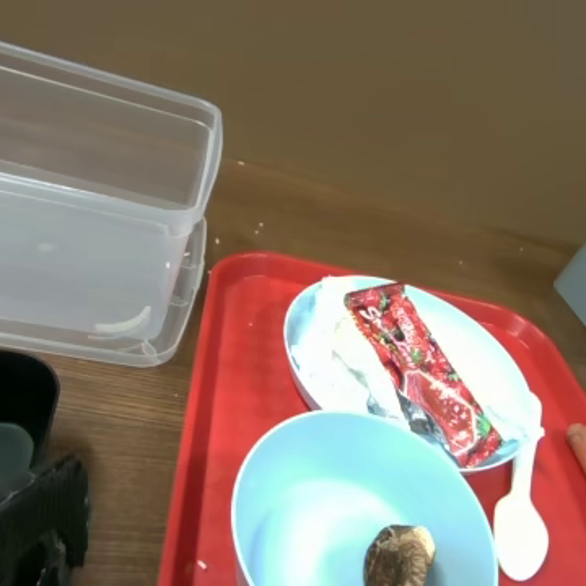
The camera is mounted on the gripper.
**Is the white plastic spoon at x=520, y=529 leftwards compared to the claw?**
nope

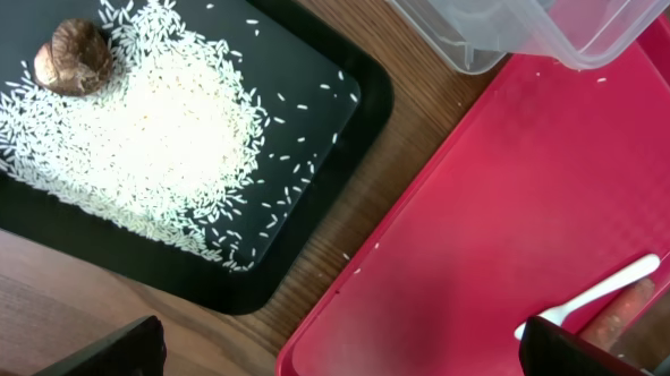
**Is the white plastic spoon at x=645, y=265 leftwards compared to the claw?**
nope

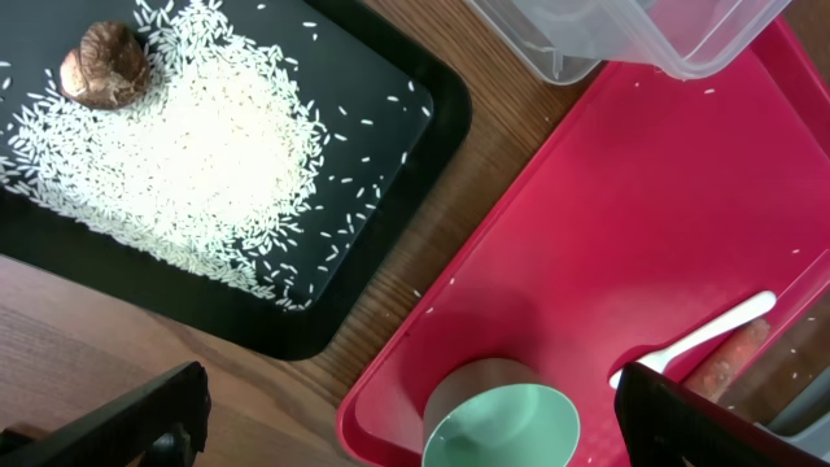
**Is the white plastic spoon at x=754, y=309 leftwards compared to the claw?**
nope

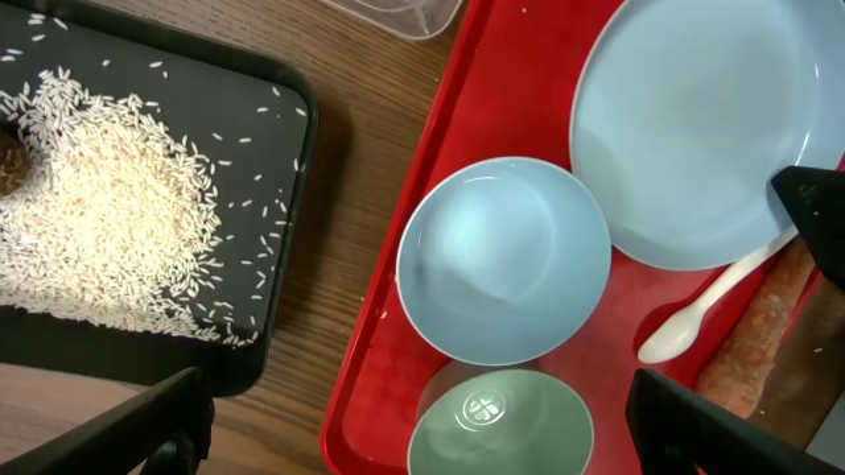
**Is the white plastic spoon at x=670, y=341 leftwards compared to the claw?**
nope

